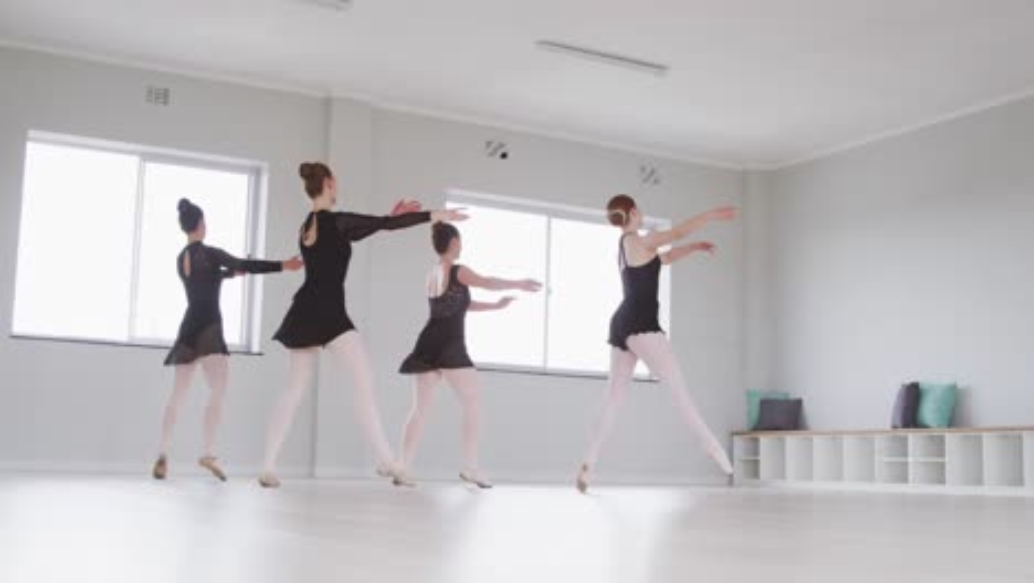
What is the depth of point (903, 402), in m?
9.695
